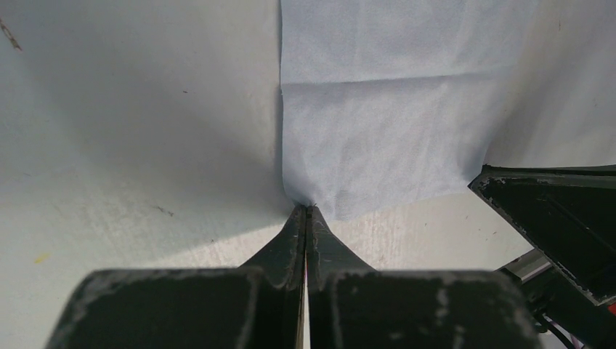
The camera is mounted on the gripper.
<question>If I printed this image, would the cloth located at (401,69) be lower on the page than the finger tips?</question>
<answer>No.</answer>
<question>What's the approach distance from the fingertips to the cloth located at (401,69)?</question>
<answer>Approx. 4.6 cm.</answer>
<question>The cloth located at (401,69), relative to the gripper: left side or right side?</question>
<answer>Right.</answer>
